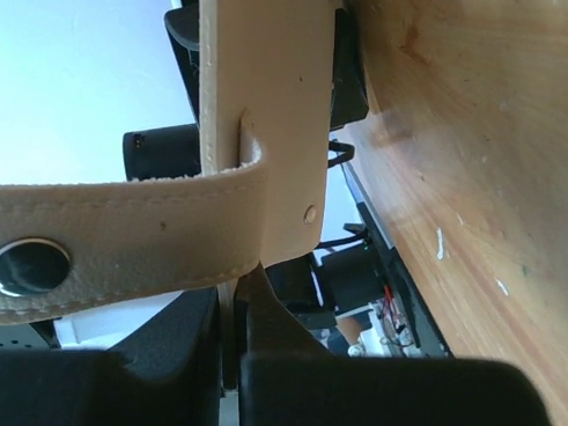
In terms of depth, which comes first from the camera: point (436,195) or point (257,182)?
point (257,182)
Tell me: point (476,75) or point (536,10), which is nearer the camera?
point (536,10)
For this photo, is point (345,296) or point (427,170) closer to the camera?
point (427,170)
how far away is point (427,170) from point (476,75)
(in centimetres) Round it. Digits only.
8
